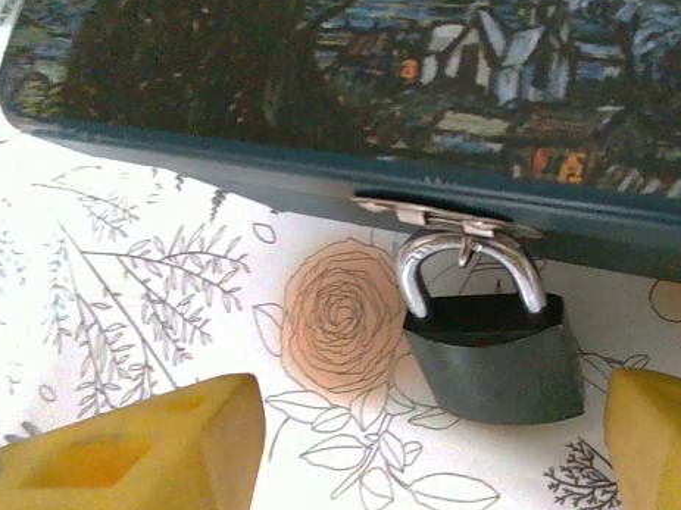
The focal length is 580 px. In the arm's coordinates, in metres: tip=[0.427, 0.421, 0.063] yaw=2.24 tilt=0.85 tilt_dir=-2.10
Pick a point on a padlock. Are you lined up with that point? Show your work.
Padlock: pixel (493, 357)
Going straight down, the gripper lands at: (470, 398)
Gap right in the image ~ 0.006 m
Gap up in the image ~ 0.006 m
Image right, in the arm's axes = (cos(yaw), sin(yaw)) = (cos(2.24), sin(2.24)) = (-0.620, 0.784)
Image up, in the arm's axes = (-sin(yaw), cos(yaw)) = (-0.784, -0.620)
Move = gap right * image right + gap up * image up = 0.006 * (-0.620, 0.784) + 0.006 * (-0.784, -0.620) = (-0.008, 0.001) m
Goal = tip + move = (0.427, 0.421) + (-0.008, 0.001) = (0.419, 0.422) m
Length of the move = sqrt((-0.008)**2 + 0.001**2) = 0.008 m
Lined up (within 0.02 m)? 0.008 < 0.02, so yes
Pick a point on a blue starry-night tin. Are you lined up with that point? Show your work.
Blue starry-night tin: pixel (512, 8)
Going straight down, the gripper lands at: (470, 398)
Gap right in the image ~ 0.025 m
Gap up in the image ~ 0.044 m
Image right, in the arm's axes = (cos(yaw), sin(yaw)) = (cos(2.24), sin(2.24)) = (-0.620, 0.784)
Image up, in the arm's axes = (-sin(yaw), cos(yaw)) = (-0.784, -0.620)
Move = gap right * image right + gap up * image up = 0.025 * (-0.620, 0.784) + 0.044 * (-0.784, -0.620) = (-0.050, -0.008) m
Goal = tip + move = (0.427, 0.421) + (-0.050, -0.008) = (0.377, 0.413) m
Length of the move = sqrt((-0.050)**2 + (-0.008)**2) = 0.051 m
Lined up (within 0.02 m)? 0.051 >= 0.02, so no
